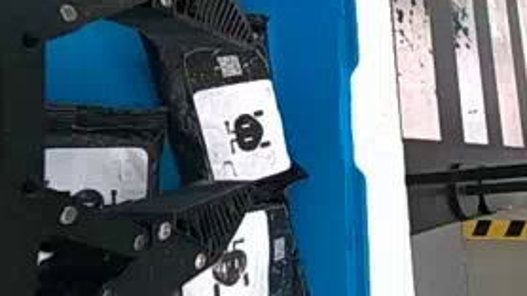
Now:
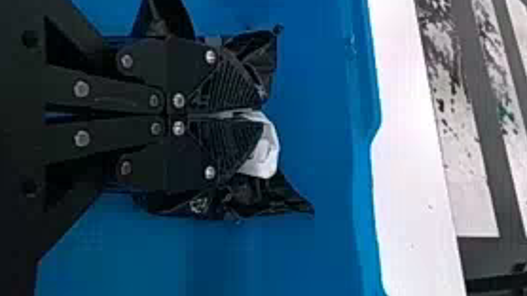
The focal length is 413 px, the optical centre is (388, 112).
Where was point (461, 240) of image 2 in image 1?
[407, 141]
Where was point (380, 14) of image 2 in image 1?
out of view
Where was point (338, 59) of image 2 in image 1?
[331, 16]
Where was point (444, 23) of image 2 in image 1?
out of view
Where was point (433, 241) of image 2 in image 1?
[384, 140]
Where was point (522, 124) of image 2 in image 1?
[475, 39]
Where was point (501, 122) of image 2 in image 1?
[455, 36]
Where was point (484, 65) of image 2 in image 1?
out of view
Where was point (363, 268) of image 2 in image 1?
[343, 152]
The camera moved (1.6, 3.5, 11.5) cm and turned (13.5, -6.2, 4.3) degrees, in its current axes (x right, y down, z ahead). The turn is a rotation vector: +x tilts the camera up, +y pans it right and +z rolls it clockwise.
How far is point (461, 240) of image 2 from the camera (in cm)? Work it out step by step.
Same point in image 1: (407, 141)
Lens distortion: small
Corrected for the turn = (407, 141) rotated by (-13.5, 6.2, -4.3) degrees = (460, 240)
Disparity in x = 460 - 461 = -1 px, too small to triangulate
Estimated depth ≈ 173.2 cm
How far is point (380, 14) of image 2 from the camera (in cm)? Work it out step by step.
Same point in image 1: out of view, so can't triangulate
Estimated depth ≈ 40.9 cm
